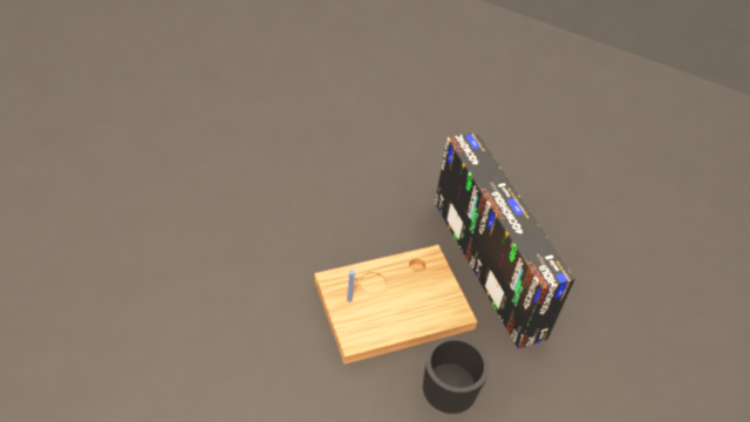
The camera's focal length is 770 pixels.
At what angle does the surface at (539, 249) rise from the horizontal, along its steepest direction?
Around 0°.

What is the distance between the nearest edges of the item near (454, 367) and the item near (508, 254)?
Around 5.9 centimetres.

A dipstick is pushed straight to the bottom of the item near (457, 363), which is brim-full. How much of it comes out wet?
Around 4.0 centimetres.

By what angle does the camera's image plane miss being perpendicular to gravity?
Around 42°.

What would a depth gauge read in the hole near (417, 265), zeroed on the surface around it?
Around 1.0 centimetres.

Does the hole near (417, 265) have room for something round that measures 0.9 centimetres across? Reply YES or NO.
YES.

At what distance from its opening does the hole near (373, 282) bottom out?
Around 0.3 centimetres.

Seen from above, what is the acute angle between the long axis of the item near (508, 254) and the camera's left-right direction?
Around 69°.

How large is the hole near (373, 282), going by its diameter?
Around 2.8 centimetres.

